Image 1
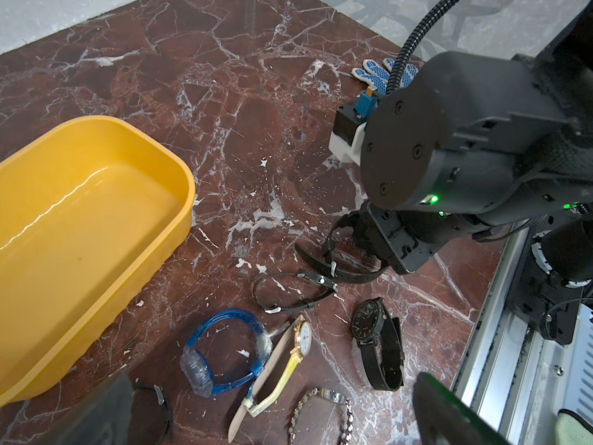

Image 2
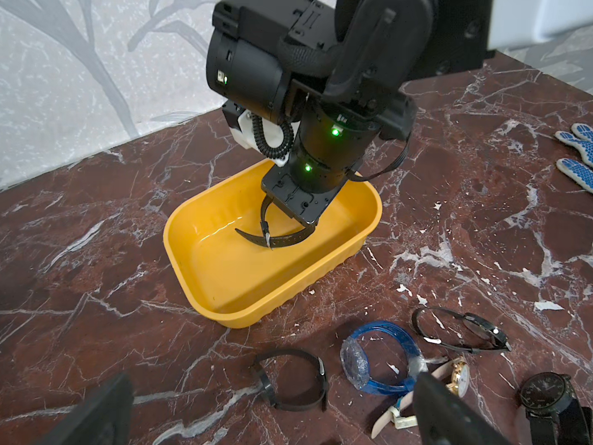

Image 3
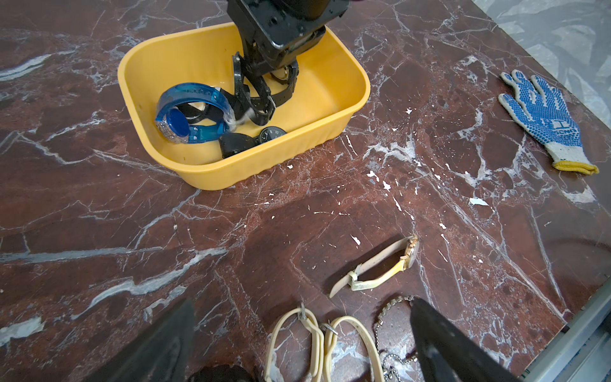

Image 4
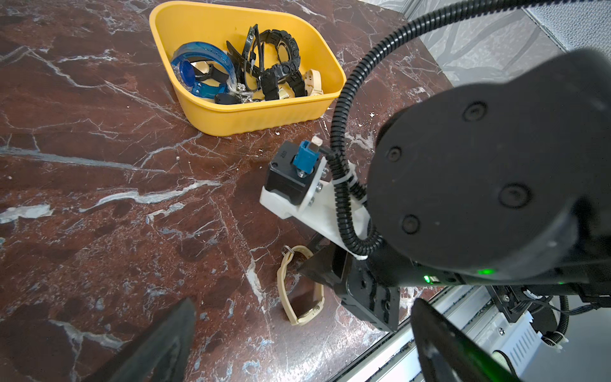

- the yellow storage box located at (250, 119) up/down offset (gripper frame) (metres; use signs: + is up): +0.041
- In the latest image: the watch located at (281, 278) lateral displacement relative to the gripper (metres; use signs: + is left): +0.025
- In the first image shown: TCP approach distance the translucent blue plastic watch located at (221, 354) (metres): 0.129
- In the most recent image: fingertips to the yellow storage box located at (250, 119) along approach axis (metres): 0.216
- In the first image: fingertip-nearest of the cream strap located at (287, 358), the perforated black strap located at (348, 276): cream strap
